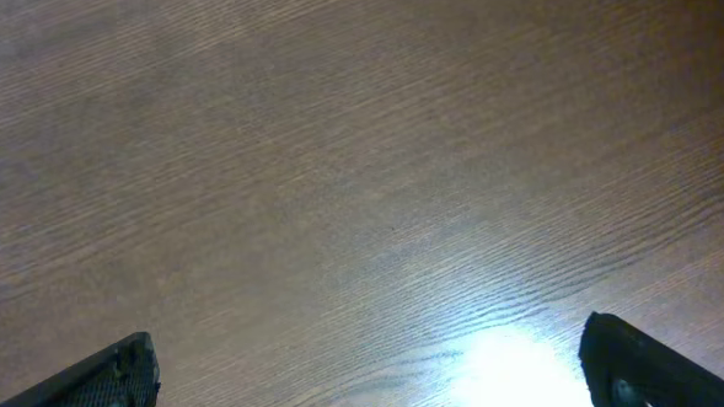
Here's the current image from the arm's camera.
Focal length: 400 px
i need the depth for pixel (240, 159)
In inches, please.
10.8
i need the depth for pixel (95, 333)
In inches, please.
10.1
i need the depth for pixel (299, 73)
In inches, please.
11.1
i need the depth for pixel (687, 199)
In inches, please.
13.3
i need the depth for pixel (677, 378)
In inches, please.
2.5
i need the depth for pixel (159, 283)
In inches, please.
10.4
Looking at this photo, what's the depth of pixel (472, 247) in inches?
12.0
